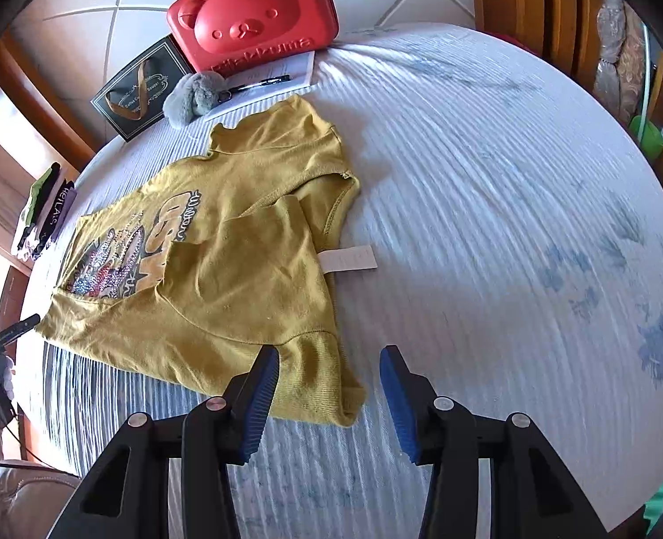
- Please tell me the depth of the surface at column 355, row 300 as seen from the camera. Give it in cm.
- 17 cm
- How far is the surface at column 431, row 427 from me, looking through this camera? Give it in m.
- 0.07 m
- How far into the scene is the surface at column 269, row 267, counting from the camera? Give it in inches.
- 7 in
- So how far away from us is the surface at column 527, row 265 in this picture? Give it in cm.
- 15 cm
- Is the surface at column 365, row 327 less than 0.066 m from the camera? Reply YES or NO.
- NO
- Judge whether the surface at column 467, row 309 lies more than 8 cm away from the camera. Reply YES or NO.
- YES
